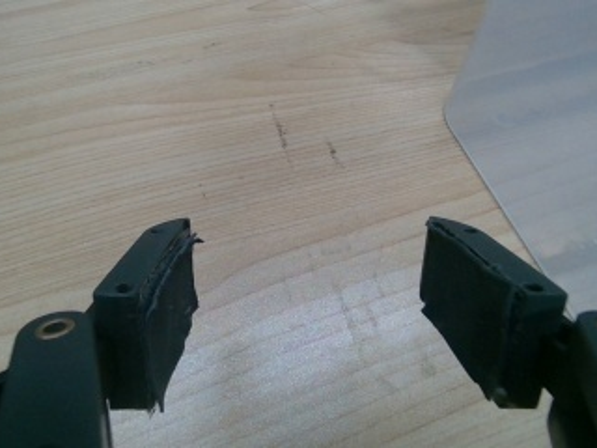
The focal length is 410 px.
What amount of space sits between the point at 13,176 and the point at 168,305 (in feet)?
0.51

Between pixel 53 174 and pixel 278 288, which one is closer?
pixel 278 288

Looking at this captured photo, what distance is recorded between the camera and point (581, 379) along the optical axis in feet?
0.21

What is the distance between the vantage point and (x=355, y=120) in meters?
0.20

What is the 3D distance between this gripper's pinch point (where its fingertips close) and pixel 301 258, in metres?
0.06

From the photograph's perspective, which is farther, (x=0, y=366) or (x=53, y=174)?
(x=53, y=174)

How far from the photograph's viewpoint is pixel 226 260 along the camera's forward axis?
16.7 centimetres

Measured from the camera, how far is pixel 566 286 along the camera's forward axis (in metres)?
0.16

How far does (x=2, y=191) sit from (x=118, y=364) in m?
0.16

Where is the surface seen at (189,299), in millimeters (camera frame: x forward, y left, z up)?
(94, 26, -18)

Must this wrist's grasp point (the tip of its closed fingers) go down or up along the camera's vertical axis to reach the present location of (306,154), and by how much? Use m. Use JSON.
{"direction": "up", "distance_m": 0.041}

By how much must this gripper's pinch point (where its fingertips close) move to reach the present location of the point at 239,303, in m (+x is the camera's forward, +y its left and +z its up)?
(0.044, 0.024, -0.024)

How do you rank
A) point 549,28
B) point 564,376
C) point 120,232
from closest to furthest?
point 564,376 → point 549,28 → point 120,232

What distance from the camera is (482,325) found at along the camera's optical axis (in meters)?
0.08

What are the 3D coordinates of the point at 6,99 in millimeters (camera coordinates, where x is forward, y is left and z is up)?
(206, 158, 67)

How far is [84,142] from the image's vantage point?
194 mm

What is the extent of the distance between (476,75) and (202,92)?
13.1 centimetres

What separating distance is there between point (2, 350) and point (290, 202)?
128 mm

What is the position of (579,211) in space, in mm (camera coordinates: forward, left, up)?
(147, -97, 4)

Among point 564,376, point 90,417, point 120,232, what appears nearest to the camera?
point 90,417

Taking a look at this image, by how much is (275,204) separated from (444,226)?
0.10m

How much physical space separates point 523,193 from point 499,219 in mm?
16

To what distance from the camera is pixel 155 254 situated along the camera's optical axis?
0.08 m

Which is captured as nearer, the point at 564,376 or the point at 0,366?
the point at 564,376

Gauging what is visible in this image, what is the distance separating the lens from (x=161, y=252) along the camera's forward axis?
0.263 feet

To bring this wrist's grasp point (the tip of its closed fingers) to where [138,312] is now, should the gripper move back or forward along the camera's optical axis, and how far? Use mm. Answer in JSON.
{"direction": "back", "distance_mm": 48}

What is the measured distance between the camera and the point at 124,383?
0.07m
